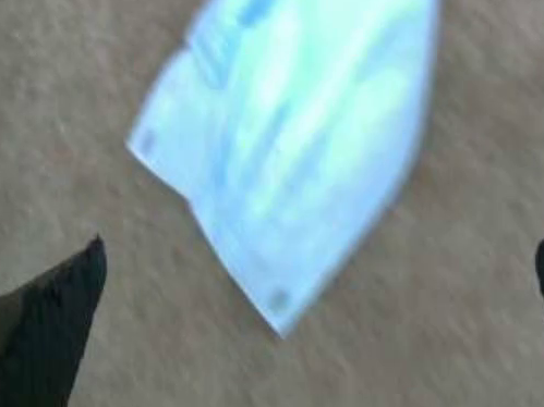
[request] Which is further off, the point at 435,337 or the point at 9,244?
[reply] The point at 9,244 lies farther out.
